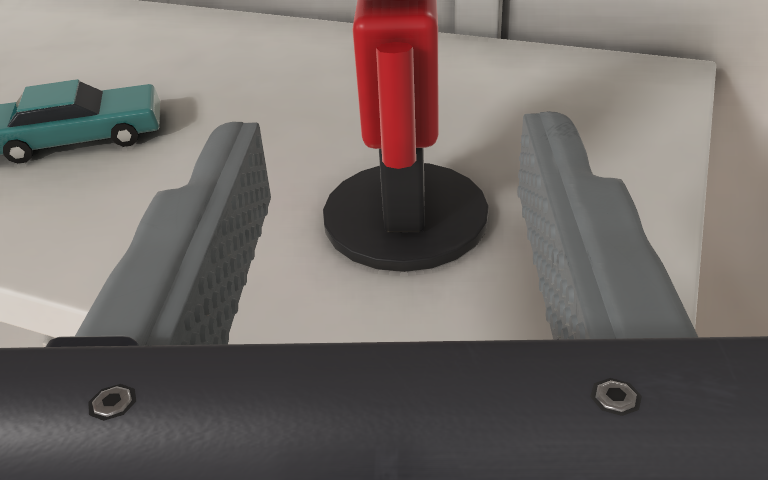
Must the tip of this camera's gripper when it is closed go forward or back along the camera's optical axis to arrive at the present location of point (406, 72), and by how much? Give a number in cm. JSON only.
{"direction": "forward", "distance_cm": 3.3}

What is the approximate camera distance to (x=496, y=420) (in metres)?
0.07

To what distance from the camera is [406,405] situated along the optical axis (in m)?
0.07

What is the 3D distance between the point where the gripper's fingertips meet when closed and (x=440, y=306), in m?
0.08

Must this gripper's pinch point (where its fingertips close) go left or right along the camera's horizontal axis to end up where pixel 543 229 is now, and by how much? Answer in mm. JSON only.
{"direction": "right", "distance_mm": 27}

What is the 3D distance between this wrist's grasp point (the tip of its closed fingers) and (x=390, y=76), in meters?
0.04

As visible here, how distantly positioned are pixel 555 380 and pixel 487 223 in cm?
18.8

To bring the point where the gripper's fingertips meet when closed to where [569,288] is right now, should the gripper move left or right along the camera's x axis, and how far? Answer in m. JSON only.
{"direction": "right", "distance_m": 0.026}

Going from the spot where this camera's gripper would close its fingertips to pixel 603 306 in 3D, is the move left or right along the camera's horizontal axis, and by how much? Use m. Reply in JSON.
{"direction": "right", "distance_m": 0.029}

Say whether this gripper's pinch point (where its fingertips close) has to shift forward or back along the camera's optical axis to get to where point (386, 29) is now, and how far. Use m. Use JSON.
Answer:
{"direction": "forward", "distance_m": 0.036}

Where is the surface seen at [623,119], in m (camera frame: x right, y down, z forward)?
(0.102, -0.052, 0.309)

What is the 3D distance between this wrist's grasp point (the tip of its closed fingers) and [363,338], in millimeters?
74

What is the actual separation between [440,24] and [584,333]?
327 mm

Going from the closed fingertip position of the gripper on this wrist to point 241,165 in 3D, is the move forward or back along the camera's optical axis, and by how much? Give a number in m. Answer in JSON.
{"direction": "back", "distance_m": 0.020}

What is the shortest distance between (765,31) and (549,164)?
26.7 cm

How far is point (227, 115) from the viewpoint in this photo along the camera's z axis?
0.33 metres

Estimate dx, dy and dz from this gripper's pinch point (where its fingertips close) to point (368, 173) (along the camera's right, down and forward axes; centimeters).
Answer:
(-0.8, -0.7, 11.5)

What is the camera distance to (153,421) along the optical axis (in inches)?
2.79

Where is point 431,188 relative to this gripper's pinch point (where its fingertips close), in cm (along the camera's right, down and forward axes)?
(1.6, 0.0, 10.6)

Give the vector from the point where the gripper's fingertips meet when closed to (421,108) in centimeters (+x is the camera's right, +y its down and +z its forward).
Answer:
(0.9, -2.0, 5.1)
